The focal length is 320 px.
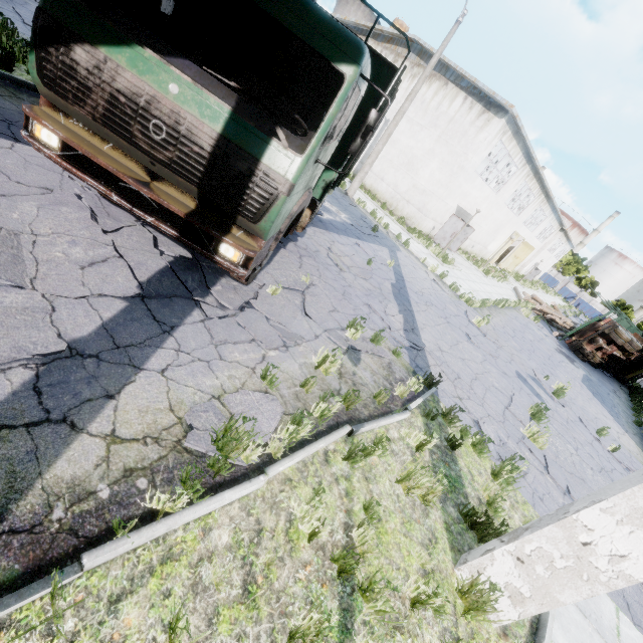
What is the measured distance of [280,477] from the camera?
3.41 metres

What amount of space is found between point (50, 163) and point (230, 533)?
6220mm

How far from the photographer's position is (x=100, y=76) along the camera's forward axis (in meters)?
3.18

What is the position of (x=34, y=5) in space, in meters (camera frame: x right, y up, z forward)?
(-10.36, 11.41, 11.61)

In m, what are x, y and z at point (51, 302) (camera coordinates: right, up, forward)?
(-2.89, 0.20, 3.44)

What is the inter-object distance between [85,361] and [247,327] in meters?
2.10

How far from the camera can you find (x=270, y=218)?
3.64 metres

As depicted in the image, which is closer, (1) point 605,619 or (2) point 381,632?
(2) point 381,632

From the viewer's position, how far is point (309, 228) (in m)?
10.1

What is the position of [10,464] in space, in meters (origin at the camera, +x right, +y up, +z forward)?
(-2.25, -1.04, 2.33)

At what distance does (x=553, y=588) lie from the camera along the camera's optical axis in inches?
123

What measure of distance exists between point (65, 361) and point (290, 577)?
2.86m

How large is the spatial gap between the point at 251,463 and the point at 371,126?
3994 mm

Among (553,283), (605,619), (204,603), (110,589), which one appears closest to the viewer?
(110,589)

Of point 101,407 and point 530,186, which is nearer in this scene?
point 101,407

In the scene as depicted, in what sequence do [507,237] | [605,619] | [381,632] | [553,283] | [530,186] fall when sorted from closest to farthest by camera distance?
[381,632]
[605,619]
[530,186]
[507,237]
[553,283]

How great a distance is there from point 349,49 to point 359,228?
34.7 ft

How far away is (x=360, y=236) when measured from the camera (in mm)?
12891

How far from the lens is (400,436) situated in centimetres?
501

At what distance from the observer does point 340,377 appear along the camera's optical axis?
17.3 ft

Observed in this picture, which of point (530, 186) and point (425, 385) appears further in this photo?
point (530, 186)

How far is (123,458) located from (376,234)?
44.6ft

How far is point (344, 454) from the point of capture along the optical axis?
4.12m
